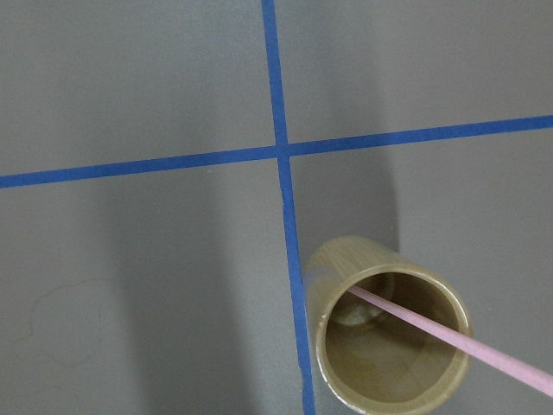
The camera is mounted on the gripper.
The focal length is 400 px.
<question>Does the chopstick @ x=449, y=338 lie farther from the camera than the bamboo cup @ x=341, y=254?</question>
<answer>No.</answer>
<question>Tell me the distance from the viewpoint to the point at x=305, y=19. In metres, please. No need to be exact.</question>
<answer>0.32 m.</answer>
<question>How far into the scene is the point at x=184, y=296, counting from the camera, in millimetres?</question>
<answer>335 mm.</answer>
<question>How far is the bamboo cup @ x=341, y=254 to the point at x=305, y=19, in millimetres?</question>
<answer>191 mm.</answer>
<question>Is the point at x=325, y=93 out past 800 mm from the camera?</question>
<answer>No.</answer>
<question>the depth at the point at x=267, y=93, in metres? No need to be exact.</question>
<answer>0.32 m.</answer>
